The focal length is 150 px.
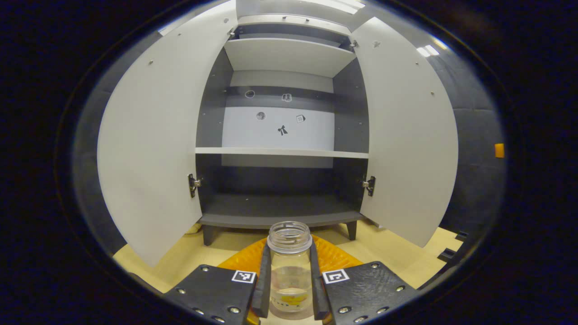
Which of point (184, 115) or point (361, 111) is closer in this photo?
point (184, 115)

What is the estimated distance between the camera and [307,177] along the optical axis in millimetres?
645

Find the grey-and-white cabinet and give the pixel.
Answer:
[280,136]

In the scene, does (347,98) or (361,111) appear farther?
(347,98)

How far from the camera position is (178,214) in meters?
0.224

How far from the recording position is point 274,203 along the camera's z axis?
1.629ft

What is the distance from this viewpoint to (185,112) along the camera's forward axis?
0.247 metres

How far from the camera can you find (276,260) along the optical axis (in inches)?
3.89

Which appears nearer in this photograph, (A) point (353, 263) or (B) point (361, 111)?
(A) point (353, 263)

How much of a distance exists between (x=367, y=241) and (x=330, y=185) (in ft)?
1.111

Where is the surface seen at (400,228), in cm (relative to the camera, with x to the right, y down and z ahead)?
(26.4, 17.1, 23.0)

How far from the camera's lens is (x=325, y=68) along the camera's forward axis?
53.2cm

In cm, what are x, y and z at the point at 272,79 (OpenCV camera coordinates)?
(-7.7, -46.0, 58.1)

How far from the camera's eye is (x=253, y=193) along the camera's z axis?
0.579m

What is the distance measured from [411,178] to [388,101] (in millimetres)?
231

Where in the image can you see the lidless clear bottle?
[289,266]

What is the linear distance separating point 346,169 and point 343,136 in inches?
6.20

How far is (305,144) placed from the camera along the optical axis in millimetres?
647

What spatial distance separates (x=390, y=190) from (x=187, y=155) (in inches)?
19.83
